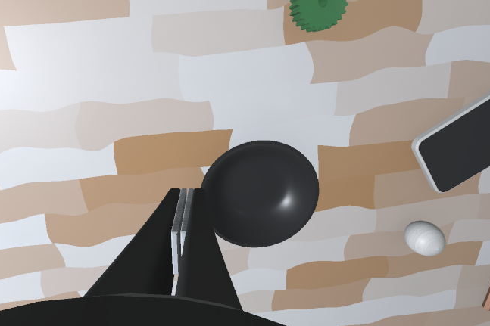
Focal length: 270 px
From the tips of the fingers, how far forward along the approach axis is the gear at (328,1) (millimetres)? ~111 millimetres
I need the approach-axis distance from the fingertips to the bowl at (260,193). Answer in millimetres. ~128 millimetres
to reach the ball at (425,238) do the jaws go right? yes
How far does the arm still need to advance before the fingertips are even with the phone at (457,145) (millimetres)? ~128 millimetres
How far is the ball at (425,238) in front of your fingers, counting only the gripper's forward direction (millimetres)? ~109 millimetres
